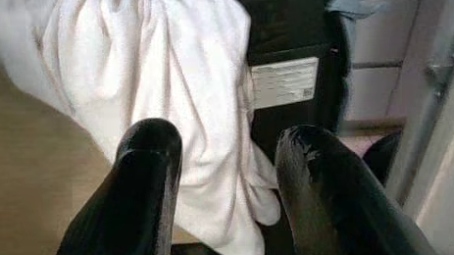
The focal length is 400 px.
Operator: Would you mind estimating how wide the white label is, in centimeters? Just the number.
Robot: 6.0
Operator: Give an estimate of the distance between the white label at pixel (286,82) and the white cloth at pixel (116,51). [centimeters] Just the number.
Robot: 16.0
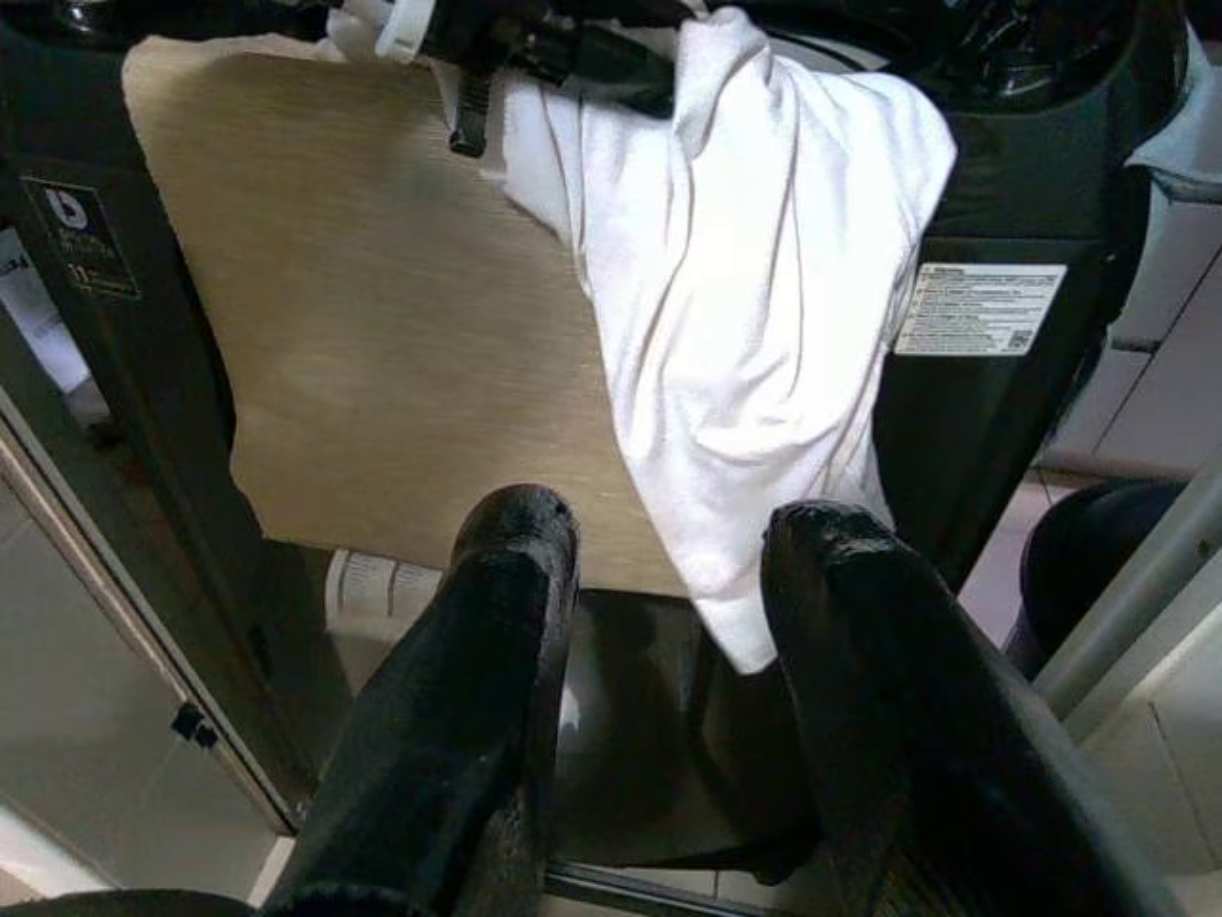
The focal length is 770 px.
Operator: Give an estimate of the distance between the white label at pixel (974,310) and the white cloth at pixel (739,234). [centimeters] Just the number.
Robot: 11.7
